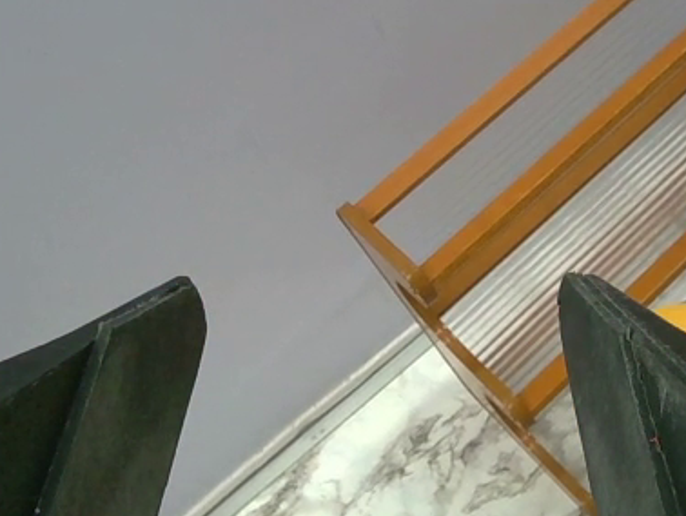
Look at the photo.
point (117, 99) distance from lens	20.9 in
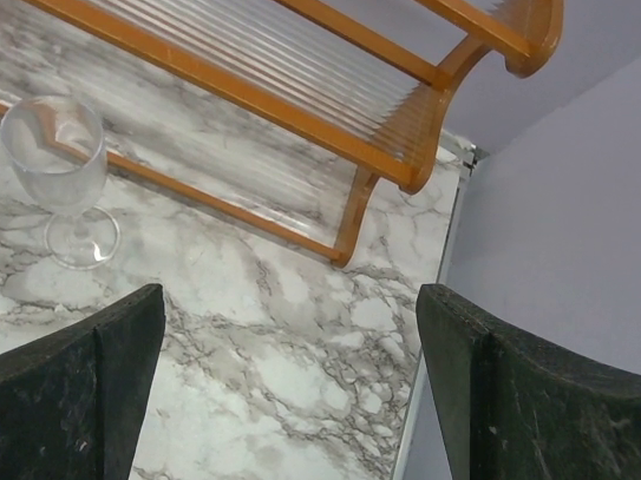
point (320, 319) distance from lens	20.4 in
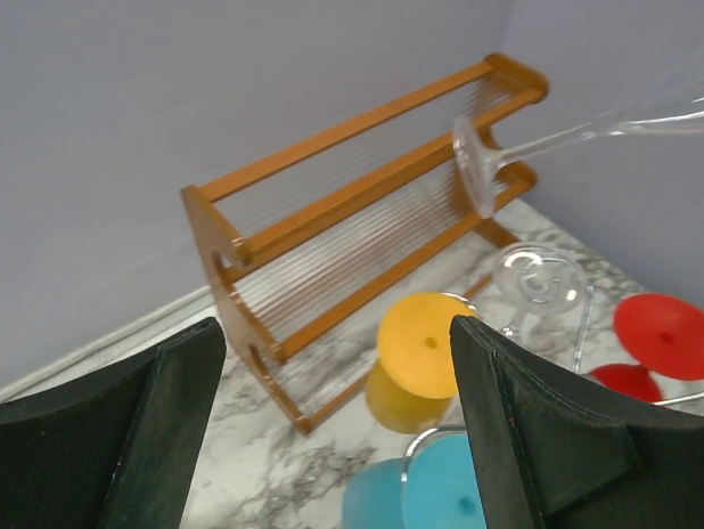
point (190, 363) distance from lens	4.7 in
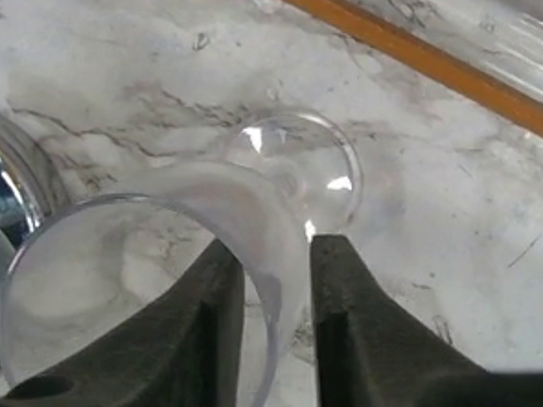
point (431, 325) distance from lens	13.3 in
